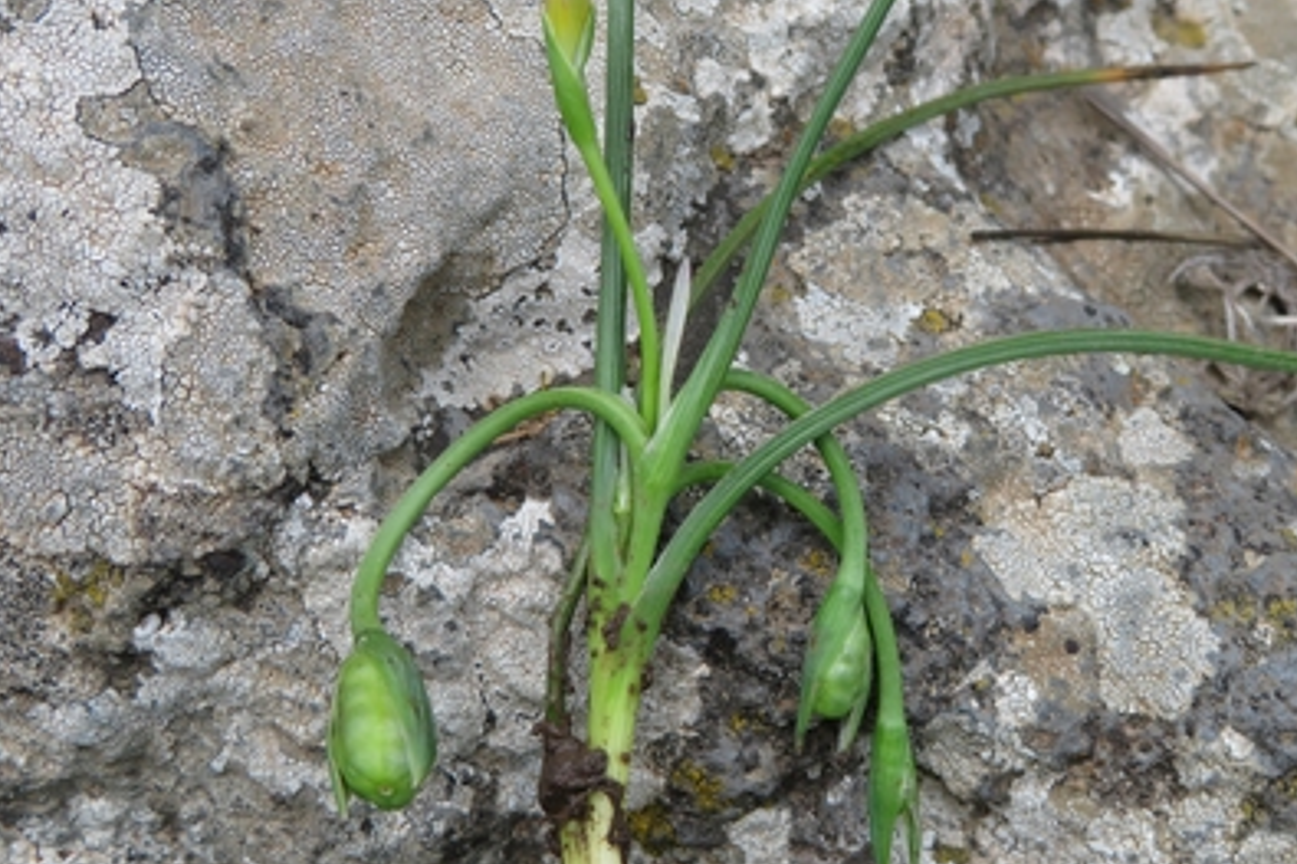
(1) What depth does the camera see pixel [641, 363] at? Use inches. Digits only.
Solution: 8.1
(2) What's the distance from my viewpoint to the green seed capsule @ [379, 724]? Use inches. Digits only.
Solution: 7.3
(3) What's the depth of the green leaf @ [917, 116] in this frame? Use inches. Digits only.
Solution: 8.8
(4) Now find how far pixel [1154, 287] is from the green seed capsule @ [379, 724]. Use inches. Digits only.
Solution: 3.5
